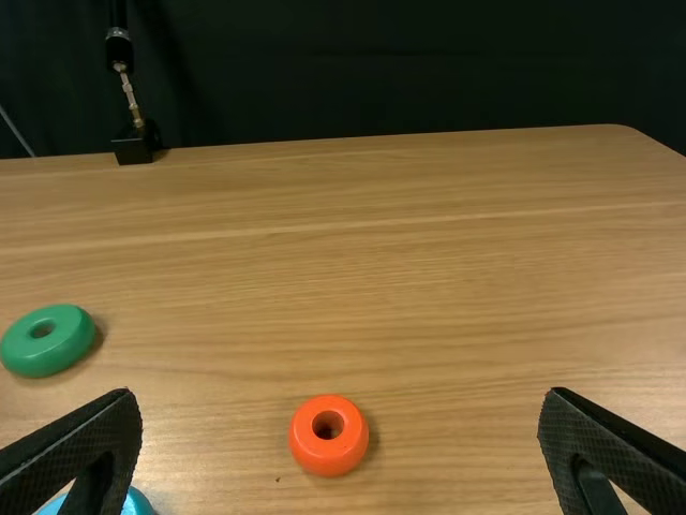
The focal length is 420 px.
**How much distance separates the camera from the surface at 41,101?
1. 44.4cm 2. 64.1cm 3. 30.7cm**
2.

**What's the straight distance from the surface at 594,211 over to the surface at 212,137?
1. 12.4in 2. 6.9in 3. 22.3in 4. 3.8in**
3.

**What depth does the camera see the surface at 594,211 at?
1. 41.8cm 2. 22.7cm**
1.

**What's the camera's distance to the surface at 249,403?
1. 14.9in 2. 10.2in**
2.

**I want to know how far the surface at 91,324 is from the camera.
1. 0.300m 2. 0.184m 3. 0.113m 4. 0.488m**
1.

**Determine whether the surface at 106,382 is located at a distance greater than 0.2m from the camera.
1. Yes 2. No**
1.

